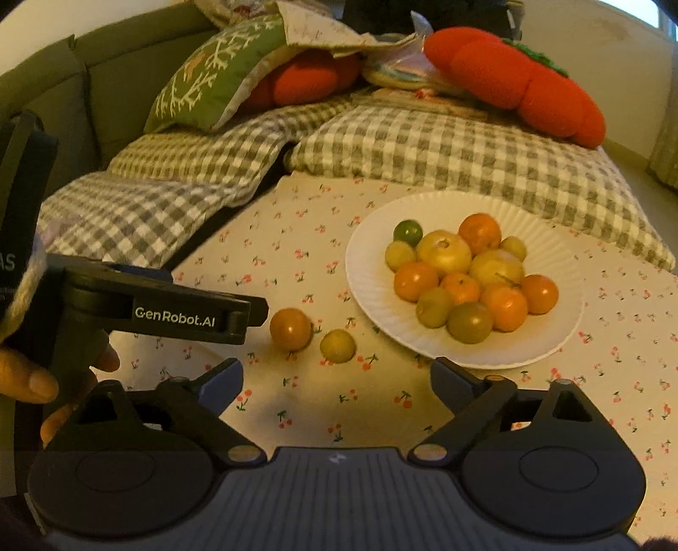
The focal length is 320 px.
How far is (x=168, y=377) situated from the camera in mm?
243

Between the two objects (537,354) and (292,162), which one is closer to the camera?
(537,354)

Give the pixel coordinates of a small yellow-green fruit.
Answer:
[338,346]

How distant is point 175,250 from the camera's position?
330mm

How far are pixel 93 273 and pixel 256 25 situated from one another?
0.60 m

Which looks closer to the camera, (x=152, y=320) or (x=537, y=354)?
(x=152, y=320)

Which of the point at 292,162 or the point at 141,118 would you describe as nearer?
the point at 292,162

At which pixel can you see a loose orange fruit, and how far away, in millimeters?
(290, 329), 241 millimeters

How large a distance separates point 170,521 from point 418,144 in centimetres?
43.6

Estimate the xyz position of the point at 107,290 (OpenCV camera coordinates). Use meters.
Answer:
(-0.084, 0.001, 0.093)

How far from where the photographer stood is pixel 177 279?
1.081 feet

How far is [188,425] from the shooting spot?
0.07m

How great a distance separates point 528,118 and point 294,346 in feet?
1.52

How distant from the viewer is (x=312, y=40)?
1.452ft

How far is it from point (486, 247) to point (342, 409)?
0.18 metres

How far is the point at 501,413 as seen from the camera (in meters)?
0.07

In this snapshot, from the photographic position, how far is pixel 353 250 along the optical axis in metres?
0.27

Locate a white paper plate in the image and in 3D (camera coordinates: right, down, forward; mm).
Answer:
(365, 272), at (23, -13, 256)

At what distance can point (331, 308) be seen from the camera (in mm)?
279

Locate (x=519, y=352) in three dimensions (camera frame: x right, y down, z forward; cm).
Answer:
(12.3, 4.4, 18.4)
